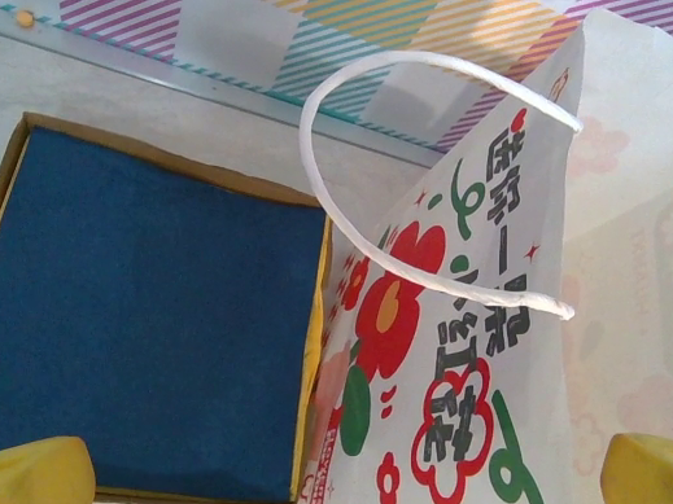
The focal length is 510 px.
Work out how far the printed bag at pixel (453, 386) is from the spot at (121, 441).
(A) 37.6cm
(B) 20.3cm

(B) 20.3cm

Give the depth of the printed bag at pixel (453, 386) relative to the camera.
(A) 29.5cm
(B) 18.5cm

(B) 18.5cm

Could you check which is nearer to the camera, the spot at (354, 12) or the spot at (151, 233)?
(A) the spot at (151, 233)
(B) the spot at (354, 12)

(A) the spot at (151, 233)

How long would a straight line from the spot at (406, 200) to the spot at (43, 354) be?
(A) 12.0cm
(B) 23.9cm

(B) 23.9cm

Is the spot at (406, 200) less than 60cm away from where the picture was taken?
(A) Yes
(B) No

(A) Yes

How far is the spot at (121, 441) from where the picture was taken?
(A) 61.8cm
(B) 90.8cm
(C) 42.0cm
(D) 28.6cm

(D) 28.6cm

